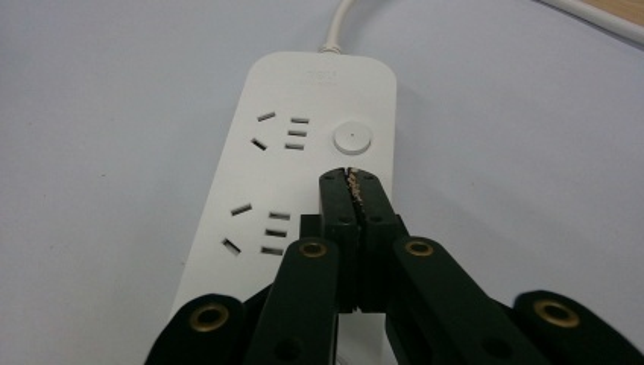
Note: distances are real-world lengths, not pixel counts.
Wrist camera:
Distance (point (542, 136), point (585, 22)) = 10.0 centimetres
Distance (point (32, 329), point (412, 344)) = 15.0 centimetres
Distance (point (568, 251), point (491, 285)) = 3.7 centimetres
excess range of point (542, 136) relative to point (32, 329) = 3.4 centimetres
range to point (491, 285) = 13.1 centimetres
